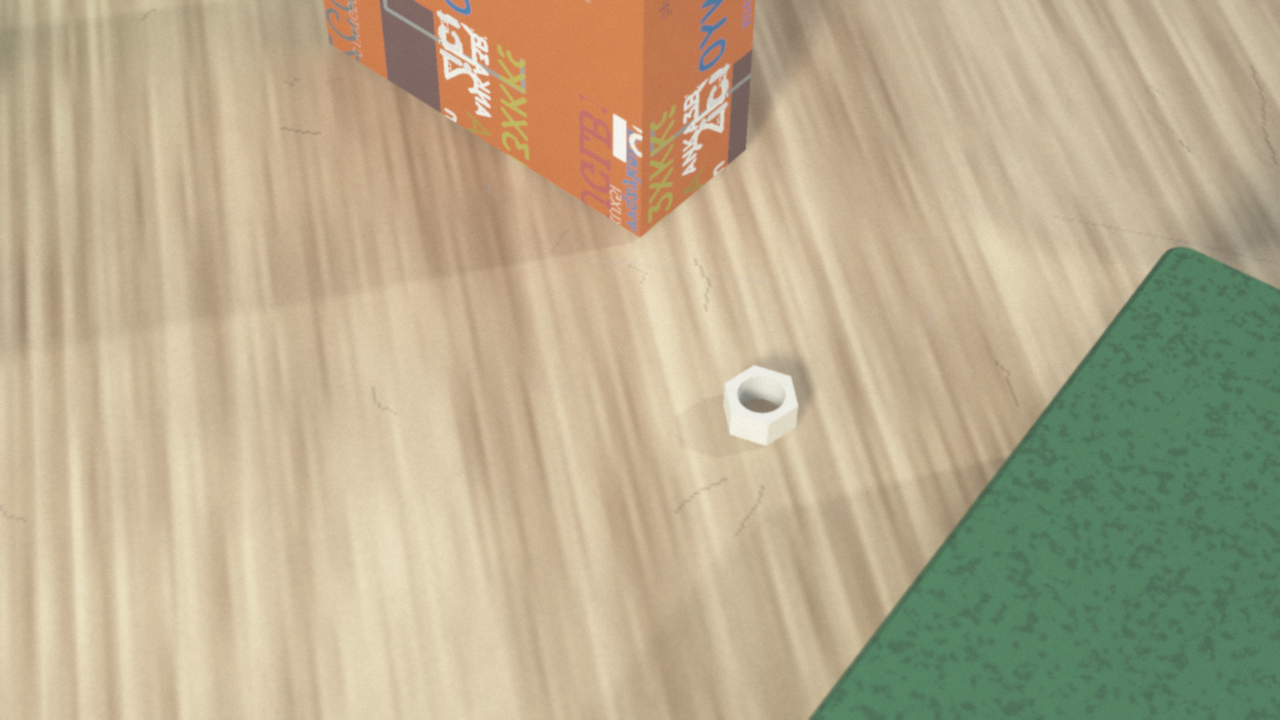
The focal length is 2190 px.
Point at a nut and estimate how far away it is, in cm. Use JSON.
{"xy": [765, 389], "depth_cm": 31.6}
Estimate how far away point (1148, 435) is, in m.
0.26
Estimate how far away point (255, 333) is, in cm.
32.5
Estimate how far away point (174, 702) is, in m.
0.28
